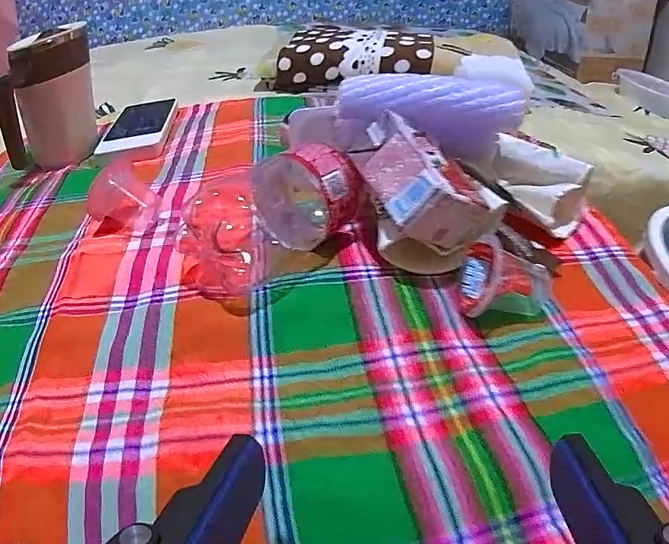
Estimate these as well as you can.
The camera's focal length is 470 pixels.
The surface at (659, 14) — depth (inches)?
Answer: The distance from the camera to the surface at (659, 14) is 41.7 inches.
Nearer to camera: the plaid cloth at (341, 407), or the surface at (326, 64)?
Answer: Between the plaid cloth at (341, 407) and the surface at (326, 64), the one closer to the camera is the plaid cloth at (341, 407).
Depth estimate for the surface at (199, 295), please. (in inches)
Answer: Seen from the camera, the surface at (199, 295) lies at a depth of 9.9 inches.
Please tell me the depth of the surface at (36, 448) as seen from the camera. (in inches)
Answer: The camera's distance to the surface at (36, 448) comes out to 6.7 inches.
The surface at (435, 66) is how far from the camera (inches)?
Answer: From where the picture was taken, the surface at (435, 66) is about 30.3 inches away.
